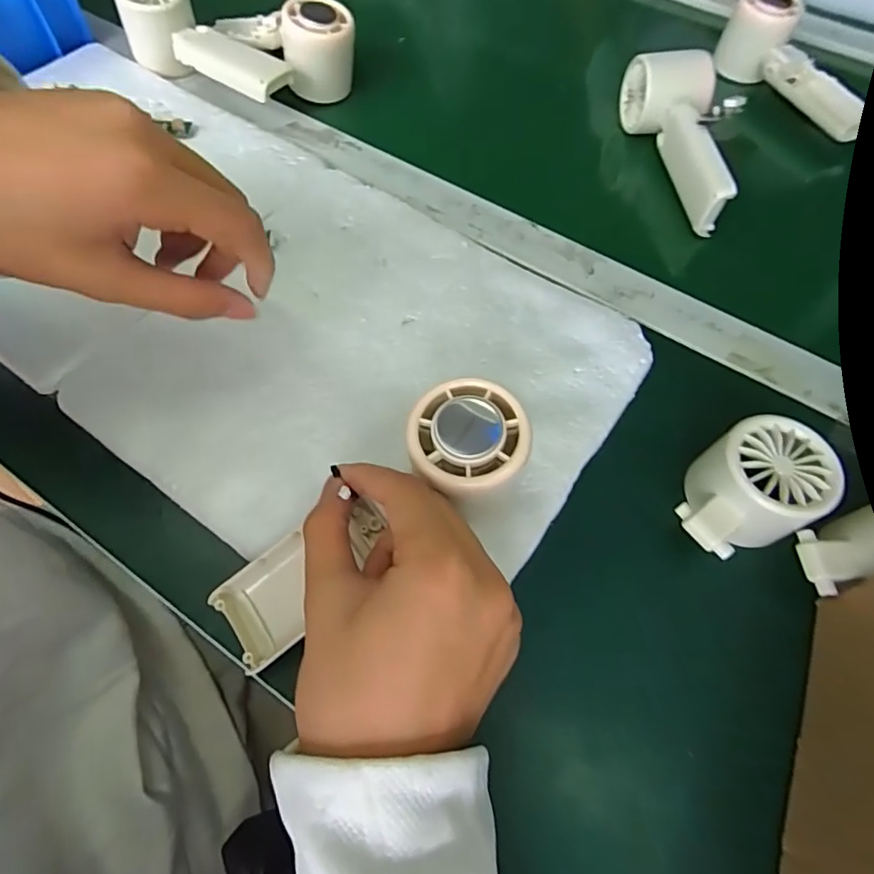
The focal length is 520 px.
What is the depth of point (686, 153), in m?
0.372
